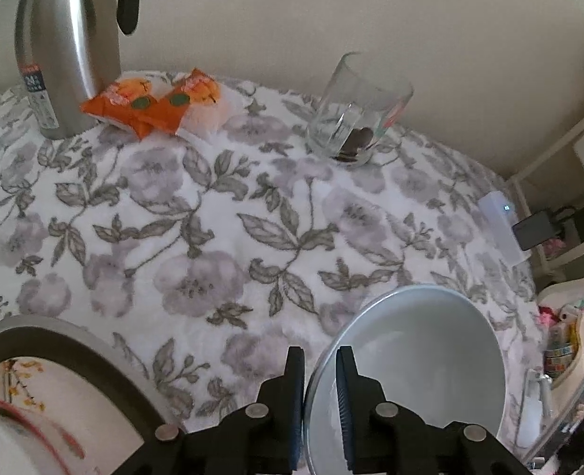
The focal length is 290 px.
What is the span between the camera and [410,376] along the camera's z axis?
12.9 cm

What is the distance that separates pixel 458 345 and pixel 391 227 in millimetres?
191

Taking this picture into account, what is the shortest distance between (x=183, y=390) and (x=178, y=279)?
9.0 cm

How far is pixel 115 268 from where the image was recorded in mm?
214

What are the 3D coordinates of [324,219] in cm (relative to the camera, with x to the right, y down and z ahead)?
(3.1, -1.8, 28.5)

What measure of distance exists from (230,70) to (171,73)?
0.289 feet

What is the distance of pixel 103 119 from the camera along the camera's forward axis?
25.8 cm

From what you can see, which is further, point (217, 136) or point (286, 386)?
point (217, 136)

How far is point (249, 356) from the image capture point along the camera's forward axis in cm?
21.1

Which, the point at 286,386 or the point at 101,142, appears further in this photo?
the point at 101,142

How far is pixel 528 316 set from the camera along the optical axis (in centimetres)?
31.3

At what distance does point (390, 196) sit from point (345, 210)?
0.232ft

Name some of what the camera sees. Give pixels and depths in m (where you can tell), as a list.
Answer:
- glass mug (358,108)
- pale blue bowl (417,377): 0.128 m
- steel flask (66,42)
- white box (504,226): 0.342 m
- orange snack packet (162,105): 0.260 m
- grey-rimmed plate (59,348)

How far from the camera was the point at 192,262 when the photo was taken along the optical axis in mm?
234

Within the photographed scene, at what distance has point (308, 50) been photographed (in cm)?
35.0

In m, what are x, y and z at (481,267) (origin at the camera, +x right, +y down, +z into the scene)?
(0.249, 0.031, 0.322)

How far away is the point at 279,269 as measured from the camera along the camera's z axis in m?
0.25
